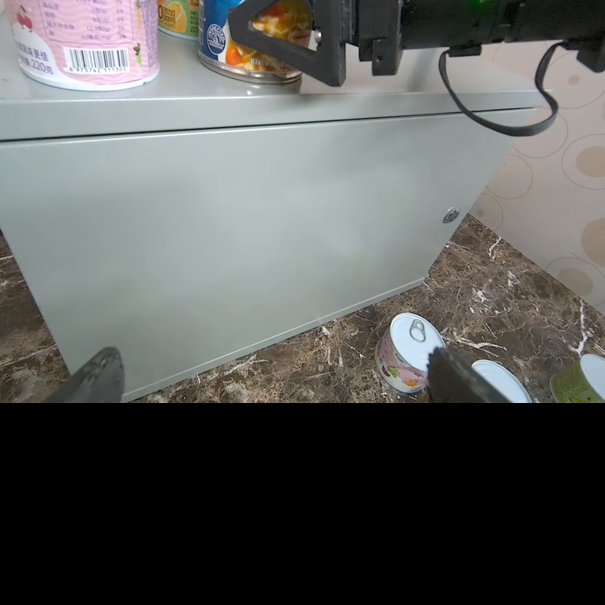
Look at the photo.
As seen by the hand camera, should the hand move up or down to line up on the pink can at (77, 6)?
Up.
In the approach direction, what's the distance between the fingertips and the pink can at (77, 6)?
~0.104 m.
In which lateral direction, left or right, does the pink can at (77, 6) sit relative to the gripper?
Left.
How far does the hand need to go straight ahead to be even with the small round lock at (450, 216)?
~0.317 m.
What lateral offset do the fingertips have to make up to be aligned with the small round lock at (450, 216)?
0.256 m right.
